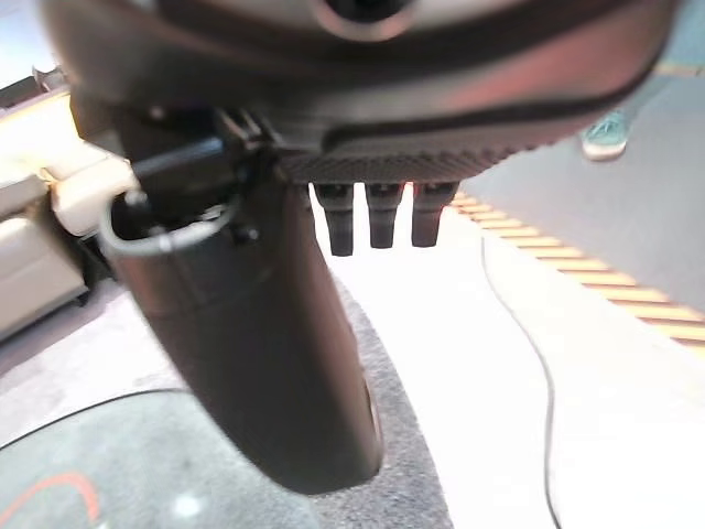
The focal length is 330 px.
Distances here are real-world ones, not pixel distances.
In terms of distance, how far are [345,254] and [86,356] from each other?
1.149 meters

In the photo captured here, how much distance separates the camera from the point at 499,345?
57.1 centimetres

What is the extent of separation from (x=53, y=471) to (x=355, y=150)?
97.8 centimetres

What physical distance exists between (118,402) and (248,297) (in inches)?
37.34

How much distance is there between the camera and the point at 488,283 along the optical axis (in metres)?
0.687

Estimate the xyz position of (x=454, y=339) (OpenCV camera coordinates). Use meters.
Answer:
(0.190, 0.119, 0.609)

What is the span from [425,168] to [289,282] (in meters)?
0.038

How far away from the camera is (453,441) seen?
1.579ft

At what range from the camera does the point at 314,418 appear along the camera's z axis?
68mm

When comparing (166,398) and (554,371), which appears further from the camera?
(166,398)

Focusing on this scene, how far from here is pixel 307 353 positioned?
2.47 inches

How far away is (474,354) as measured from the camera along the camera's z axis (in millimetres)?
574

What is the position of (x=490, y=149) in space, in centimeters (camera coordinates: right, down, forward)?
(2.7, -2.4, 6.4)

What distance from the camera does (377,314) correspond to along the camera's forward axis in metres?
0.714

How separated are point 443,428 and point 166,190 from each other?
0.532 m

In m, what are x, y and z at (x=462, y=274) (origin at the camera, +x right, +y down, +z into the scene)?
(0.243, 0.000, 0.726)

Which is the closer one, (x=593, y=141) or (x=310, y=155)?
(x=310, y=155)

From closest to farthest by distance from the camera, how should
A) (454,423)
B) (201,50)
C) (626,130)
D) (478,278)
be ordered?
(201,50)
(454,423)
(478,278)
(626,130)

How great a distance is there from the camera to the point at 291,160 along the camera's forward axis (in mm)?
61

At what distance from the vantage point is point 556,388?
490 millimetres

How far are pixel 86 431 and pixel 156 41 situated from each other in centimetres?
97.9

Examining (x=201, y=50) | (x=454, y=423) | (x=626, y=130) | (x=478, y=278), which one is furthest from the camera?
(x=626, y=130)

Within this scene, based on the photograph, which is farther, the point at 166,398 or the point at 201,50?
the point at 166,398
